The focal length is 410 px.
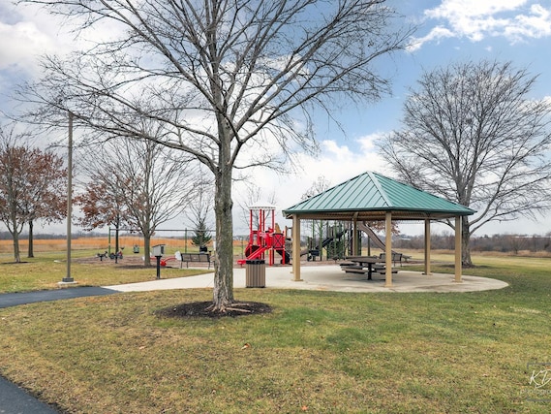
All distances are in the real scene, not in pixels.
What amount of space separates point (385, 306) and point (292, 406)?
577cm

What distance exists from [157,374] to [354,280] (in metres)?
11.2

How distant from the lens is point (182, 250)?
3986cm

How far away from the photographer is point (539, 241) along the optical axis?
146ft

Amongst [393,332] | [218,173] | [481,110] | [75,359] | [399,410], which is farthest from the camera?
[481,110]

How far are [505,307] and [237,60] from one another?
835cm

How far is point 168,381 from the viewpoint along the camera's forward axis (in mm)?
4745

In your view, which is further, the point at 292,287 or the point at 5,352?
the point at 292,287

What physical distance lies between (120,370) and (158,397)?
107cm

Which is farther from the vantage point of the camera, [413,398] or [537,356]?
[537,356]

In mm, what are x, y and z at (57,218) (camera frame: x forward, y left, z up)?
(28362, 15161, -812)

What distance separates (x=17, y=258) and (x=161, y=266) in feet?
31.8

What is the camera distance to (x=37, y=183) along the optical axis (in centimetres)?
2633

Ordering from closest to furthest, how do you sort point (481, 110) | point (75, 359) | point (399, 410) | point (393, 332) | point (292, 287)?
point (399, 410)
point (75, 359)
point (393, 332)
point (292, 287)
point (481, 110)

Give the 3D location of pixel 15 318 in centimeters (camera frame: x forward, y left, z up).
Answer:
(827, 526, -226)

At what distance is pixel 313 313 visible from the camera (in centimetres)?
813

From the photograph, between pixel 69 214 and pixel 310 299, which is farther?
pixel 69 214

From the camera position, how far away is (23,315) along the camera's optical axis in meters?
8.51

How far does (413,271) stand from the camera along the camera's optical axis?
19.7 m

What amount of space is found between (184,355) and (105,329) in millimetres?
2316

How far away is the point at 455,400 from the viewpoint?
13.7 ft

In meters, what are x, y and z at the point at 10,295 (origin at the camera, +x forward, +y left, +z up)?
(11.49, 7.47, -2.48)

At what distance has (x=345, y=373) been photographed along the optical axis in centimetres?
489
